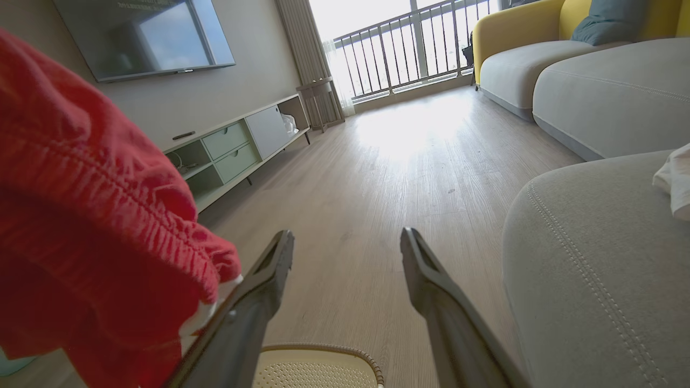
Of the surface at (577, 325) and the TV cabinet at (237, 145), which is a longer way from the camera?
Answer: The TV cabinet at (237, 145).
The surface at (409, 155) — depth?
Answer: 1.647 m.
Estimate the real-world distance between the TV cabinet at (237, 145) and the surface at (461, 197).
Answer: 1.386 m.
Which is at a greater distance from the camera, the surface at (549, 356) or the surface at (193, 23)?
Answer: The surface at (193, 23).
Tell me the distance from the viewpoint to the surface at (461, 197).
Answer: 1.079 m.
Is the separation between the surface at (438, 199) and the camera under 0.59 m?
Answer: No.
